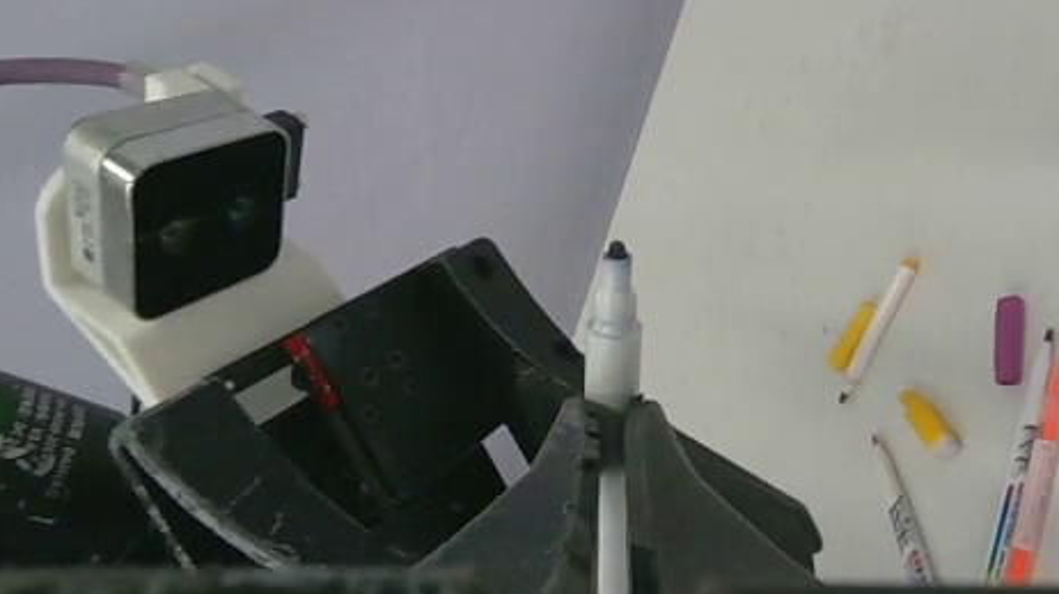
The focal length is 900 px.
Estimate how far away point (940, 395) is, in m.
0.445
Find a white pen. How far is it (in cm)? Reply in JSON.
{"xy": [613, 333], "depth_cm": 13.4}
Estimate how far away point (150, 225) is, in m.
0.190
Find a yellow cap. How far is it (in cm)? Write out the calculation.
Pixel: (924, 416)
Edges: (904, 391), (952, 455)
Apparent span = sqrt((952 - 904)^2 + (455 - 391)^2) = 80 px
Physical span: about 4.1 cm
Depth = focal length * physical span / apparent span = 900 * 4.1 / 80 = 46.1 cm
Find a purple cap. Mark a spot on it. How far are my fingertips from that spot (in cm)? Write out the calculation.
Where the fingertips would meet: at (616, 424), depth: about 14.9 cm
Purple cap: at (1012, 322), depth: about 41.7 cm
Forward = object depth - fingertip depth = 41.7 - 14.9 = 26.8 cm
Right of the fingertips: about 18.3 cm
Down from the fingertips: about -1.6 cm
Straight-line distance = sqrt(forward^2 + right^2 + down^2) = sqrt(26.8^2 + 18.3^2 + (-1.6)^2) = 32.5 cm
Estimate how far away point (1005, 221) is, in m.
0.446
